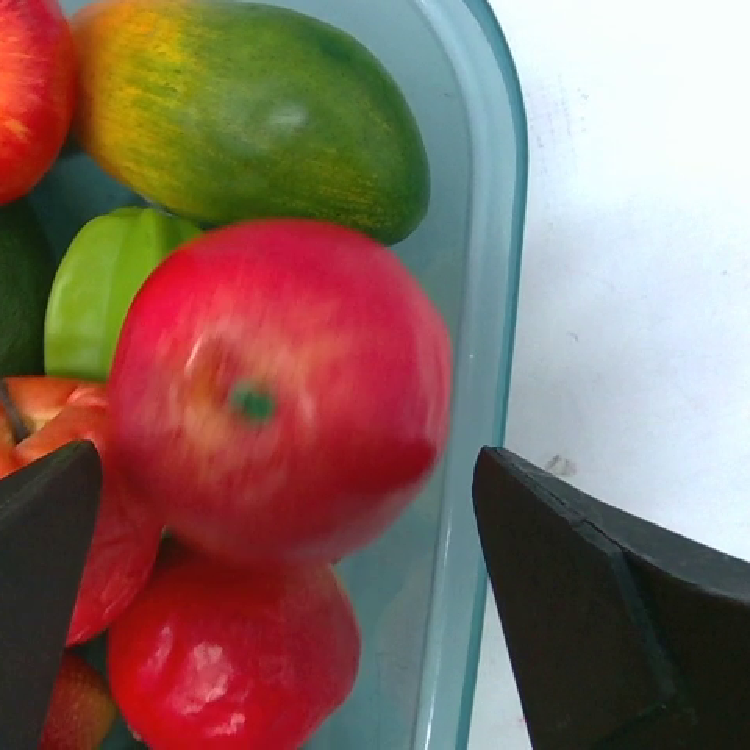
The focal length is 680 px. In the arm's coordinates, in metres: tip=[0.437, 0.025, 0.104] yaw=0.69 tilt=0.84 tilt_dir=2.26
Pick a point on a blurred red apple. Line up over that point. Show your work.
Blurred red apple: pixel (282, 383)
Going straight down, the gripper lands at: (284, 457)
Gap right in the picture ≈ 0.000 m
Gap up in the picture ≈ 0.017 m
Picture right, in the arm's axes = (cos(yaw), sin(yaw)) = (cos(0.69), sin(0.69)) = (0.771, 0.637)
Picture up, in the arm's axes = (-sin(yaw), cos(yaw)) = (-0.637, 0.771)
Move = gap right * picture right + gap up * picture up = 0.000 * (0.771, 0.637) + 0.017 * (-0.637, 0.771) = (-0.011, 0.013) m
New position = tip + move = (0.437, 0.025) + (-0.011, 0.013) = (0.426, 0.038) m
Distance to move = sqrt((-0.011)^2 + 0.013^2) = 0.017 m
Lined up to begin with (within 0.02 m)? 0.017 < 0.02, so yes
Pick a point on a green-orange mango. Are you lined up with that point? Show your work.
Green-orange mango: pixel (250, 110)
Going straight down, the gripper lands at: (284, 457)
Gap right in the picture ≈ -0.009 m
Gap up in the picture ≈ 0.083 m
Picture right, in the arm's axes = (cos(yaw), sin(yaw)) = (cos(0.69), sin(0.69)) = (0.771, 0.637)
Picture up, in the arm's axes = (-sin(yaw), cos(yaw)) = (-0.637, 0.771)
Move = gap right * picture right + gap up * picture up = -0.009 * (0.771, 0.637) + 0.083 * (-0.637, 0.771) = (-0.060, 0.058) m
New position = tip + move = (0.437, 0.025) + (-0.060, 0.058) = (0.377, 0.083) m
Distance to move = sqrt((-0.060)^2 + 0.058^2) = 0.083 m
Lined up (within 0.02 m)? 0.083 >= 0.02, so no
